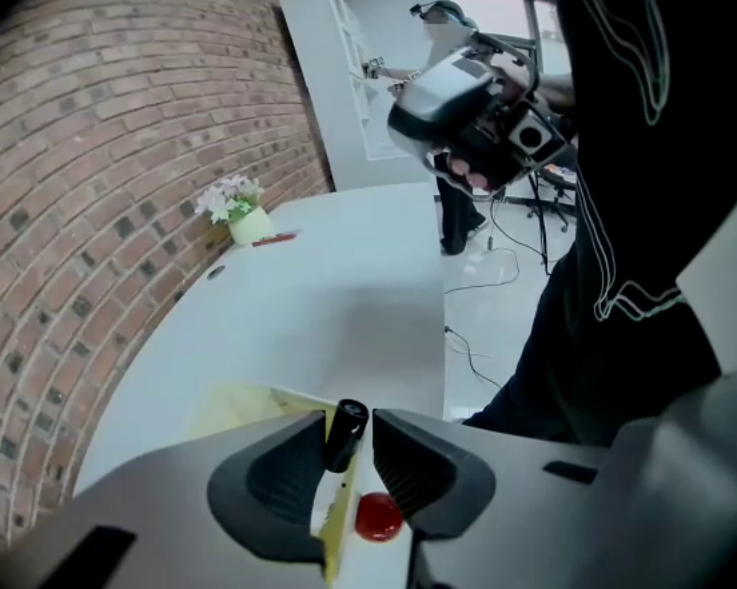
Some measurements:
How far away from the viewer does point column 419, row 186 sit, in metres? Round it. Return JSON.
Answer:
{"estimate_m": 0.60}
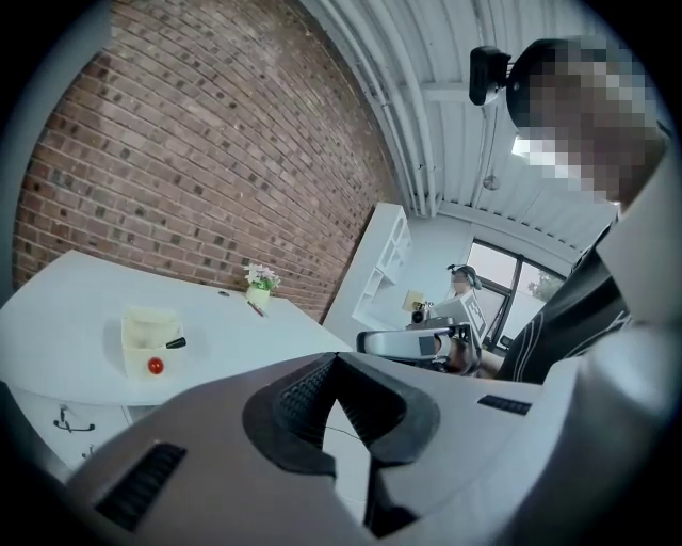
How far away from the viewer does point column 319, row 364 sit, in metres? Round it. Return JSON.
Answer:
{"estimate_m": 0.09}
